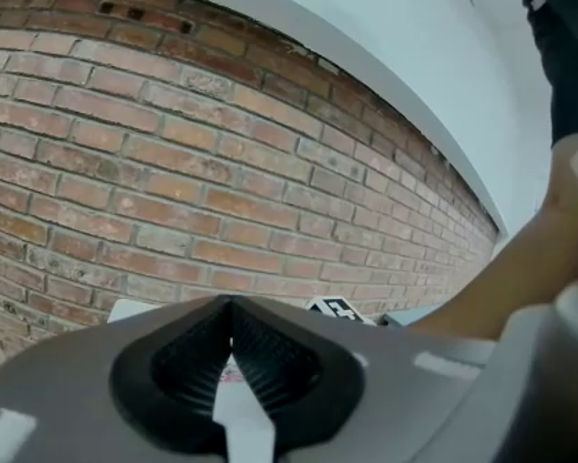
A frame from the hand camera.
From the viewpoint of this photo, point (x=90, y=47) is 0.184 m away.
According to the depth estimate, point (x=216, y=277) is 0.462 m from the camera.
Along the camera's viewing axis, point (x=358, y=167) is 0.588 m out.
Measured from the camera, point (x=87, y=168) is 0.262 m away.
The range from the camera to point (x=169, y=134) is 0.328 m.
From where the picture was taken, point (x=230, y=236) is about 0.451 m away.
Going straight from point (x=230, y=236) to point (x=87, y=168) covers 0.337 m.
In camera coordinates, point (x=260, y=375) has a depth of 0.087 m.
